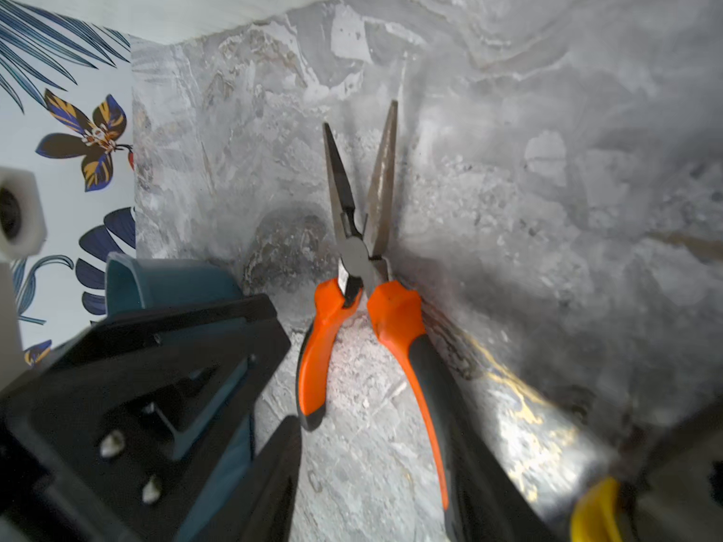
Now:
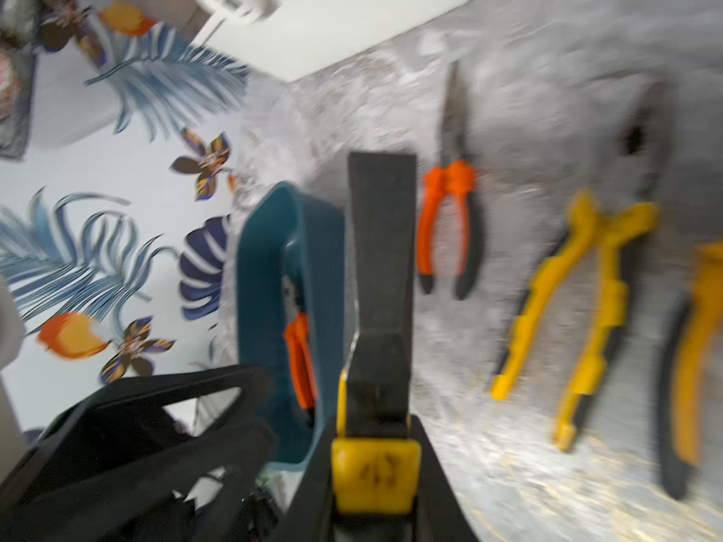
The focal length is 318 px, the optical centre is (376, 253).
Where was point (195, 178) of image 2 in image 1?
[79, 162]
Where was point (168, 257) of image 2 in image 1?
[59, 267]
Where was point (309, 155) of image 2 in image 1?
[203, 169]
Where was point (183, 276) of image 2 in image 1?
[85, 288]
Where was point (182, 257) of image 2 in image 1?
[79, 265]
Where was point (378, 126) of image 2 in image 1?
[279, 162]
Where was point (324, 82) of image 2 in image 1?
[210, 55]
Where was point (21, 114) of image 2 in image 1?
out of view
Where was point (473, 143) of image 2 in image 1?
[408, 259]
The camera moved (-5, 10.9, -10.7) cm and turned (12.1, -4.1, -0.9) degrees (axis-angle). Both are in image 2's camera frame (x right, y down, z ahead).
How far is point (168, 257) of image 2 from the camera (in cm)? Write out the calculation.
Match in image 1: (59, 267)
Lens distortion: small
With the camera's turn undone = (59, 267) rotated by (-12.1, 4.1, 0.9) degrees = (92, 328)
Shift in x = 92 - 168 = -76 px
Pixels from centre = 92 - 376 = -284 px
Depth = (focal length * move right - pixels from centre * move ahead) / shift = (318 * (-5) - (-284) * (-10.7)) / (-76) = (-1590 - 3038.8) / (-76) = -4628.8 / (-76) = 60.9 cm
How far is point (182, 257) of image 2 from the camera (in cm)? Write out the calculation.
Match in image 1: (79, 265)
Lens distortion: small
With the camera's turn undone = (79, 265) rotated by (-12.1, 4.1, 0.9) degrees = (111, 327)
Shift in x = 111 - 182 = -71 px
Pixels from centre = 111 - 376 = -265 px
Depth = (focal length * move right - pixels from centre * move ahead) / shift = (318 * (-5) - (-265) * (-10.7)) / (-71) = (-1590 - 2835.5) / (-71) = -4425.5 / (-71) = 62.3 cm
